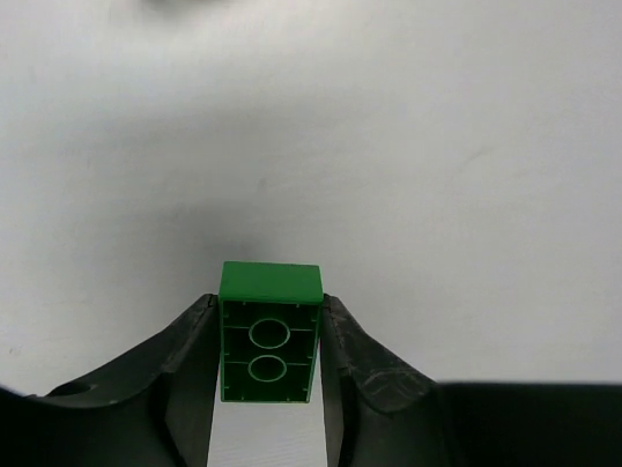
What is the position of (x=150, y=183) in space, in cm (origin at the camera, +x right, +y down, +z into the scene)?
(-6.9, -2.2, 19.3)

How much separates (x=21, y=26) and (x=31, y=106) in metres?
0.029

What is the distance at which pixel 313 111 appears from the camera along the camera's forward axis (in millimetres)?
196

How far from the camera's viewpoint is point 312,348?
143mm

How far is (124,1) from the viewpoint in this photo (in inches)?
6.59

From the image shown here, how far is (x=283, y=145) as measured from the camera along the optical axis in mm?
199

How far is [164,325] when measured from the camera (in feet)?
0.718

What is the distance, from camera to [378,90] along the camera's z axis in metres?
0.199

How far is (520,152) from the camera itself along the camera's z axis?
0.223 m

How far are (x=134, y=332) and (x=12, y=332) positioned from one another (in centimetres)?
5.6

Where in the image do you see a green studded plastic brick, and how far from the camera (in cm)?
[269, 347], 14.1 cm

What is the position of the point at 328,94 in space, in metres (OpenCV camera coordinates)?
(0.007, -0.059, 0.195)

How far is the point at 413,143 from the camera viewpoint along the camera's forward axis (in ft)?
0.692

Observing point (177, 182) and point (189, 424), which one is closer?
point (189, 424)

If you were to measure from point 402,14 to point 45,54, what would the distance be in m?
0.141

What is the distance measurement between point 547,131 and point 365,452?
0.200m

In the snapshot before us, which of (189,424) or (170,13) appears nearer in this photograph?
(189,424)

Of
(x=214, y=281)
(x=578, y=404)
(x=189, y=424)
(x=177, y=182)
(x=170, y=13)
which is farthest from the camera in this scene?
(x=214, y=281)
